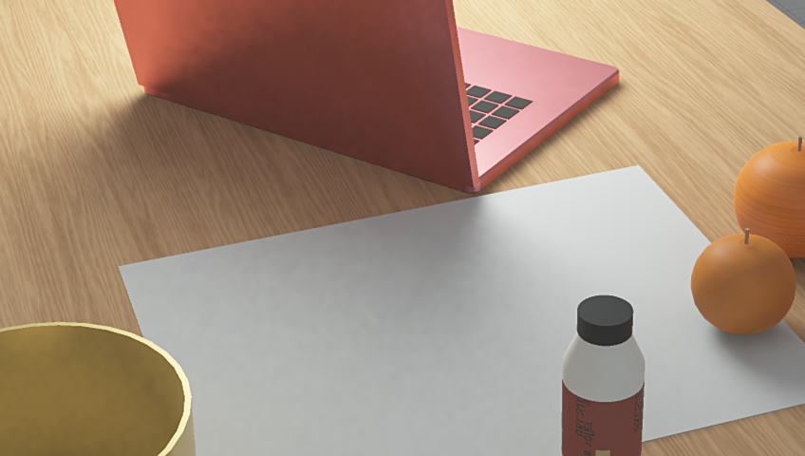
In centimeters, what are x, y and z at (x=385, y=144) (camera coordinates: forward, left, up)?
(129.2, 1.2, 6.1)

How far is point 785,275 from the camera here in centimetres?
108.0

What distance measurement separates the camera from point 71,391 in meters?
0.997

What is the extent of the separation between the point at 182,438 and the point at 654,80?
0.660 meters

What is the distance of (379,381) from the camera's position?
1.079m

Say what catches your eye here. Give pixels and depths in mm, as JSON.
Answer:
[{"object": "bottle", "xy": [603, 382], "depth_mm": 940}]

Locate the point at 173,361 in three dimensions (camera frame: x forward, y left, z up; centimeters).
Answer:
(94.1, 12.3, -7.1)

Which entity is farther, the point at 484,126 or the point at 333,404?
the point at 484,126

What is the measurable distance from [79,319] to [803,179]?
480 millimetres

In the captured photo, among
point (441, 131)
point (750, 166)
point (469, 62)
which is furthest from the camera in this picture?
point (469, 62)

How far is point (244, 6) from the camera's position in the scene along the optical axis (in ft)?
4.223

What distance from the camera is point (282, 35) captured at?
128.3 centimetres

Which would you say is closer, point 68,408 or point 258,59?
point 68,408

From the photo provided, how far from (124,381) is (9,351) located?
0.066m

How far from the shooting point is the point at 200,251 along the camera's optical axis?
1.218m

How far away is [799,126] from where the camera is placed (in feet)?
4.416

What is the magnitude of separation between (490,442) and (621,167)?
34.3 centimetres

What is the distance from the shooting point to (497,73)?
1.414 m
